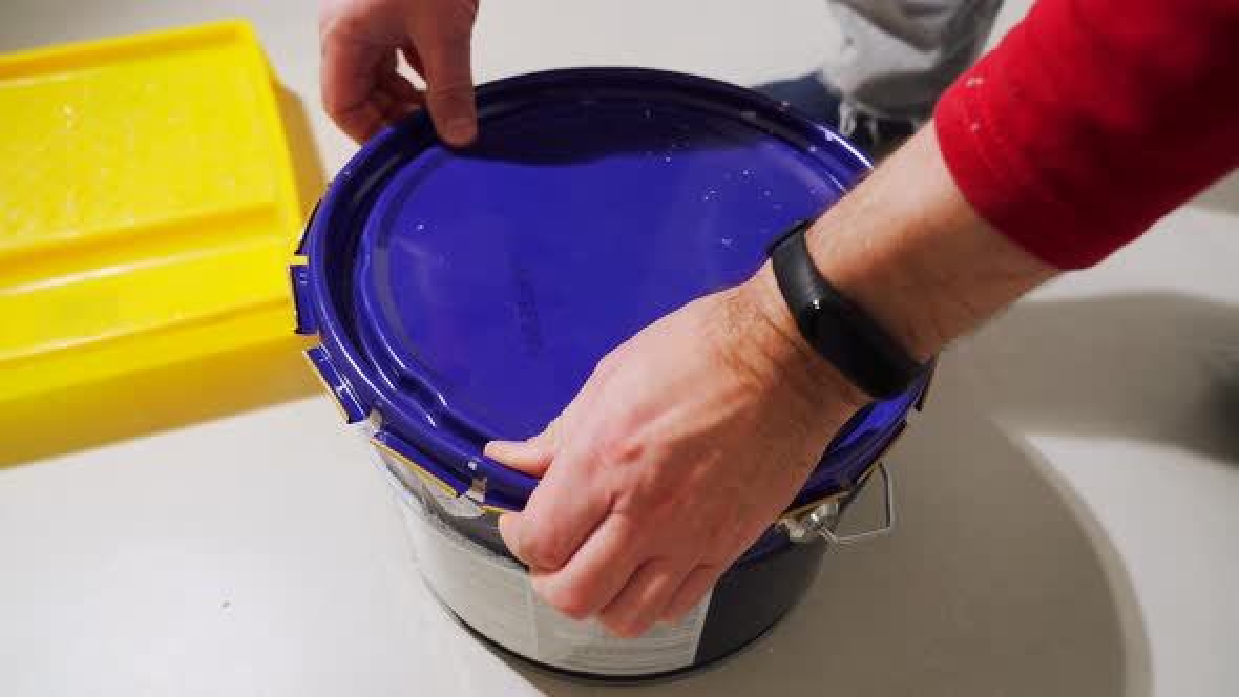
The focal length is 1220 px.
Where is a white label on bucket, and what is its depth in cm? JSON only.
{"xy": [534, 618], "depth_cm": 60.5}
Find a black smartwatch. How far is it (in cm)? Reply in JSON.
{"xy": [838, 322], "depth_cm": 45.3}
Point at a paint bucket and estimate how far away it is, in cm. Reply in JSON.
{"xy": [538, 315], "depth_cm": 56.4}
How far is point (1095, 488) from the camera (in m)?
0.773
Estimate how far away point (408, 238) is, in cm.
59.5
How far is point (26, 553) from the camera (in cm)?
72.1
